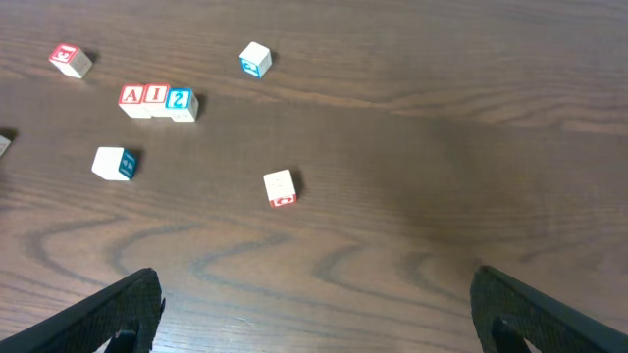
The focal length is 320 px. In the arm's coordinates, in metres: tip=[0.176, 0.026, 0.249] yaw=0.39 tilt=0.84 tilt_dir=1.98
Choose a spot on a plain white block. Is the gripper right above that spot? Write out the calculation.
Plain white block: pixel (278, 180)
Spot straight below the gripper: (314, 308)
Error right in the picture ≈ -0.041 m
Error up in the picture ≈ 0.131 m
Picture right, in the arm's axes = (cos(yaw), sin(yaw)) = (cos(0.39), sin(0.39)) = (0.925, 0.380)
Picture up, in the arm's axes = (-sin(yaw), cos(yaw)) = (-0.380, 0.925)
Move = error right × picture right + error up × picture up = -0.041 × (0.925, 0.380) + 0.131 × (-0.380, 0.925) = (-0.088, 0.106) m
Goal = tip + move = (0.176, 0.026) + (-0.088, 0.106) = (0.088, 0.132) m
Length of the move = √((-0.088)² + 0.106²) = 0.138 m
Lined up (within 0.02 m)? 0.138 ≥ 0.02, so no
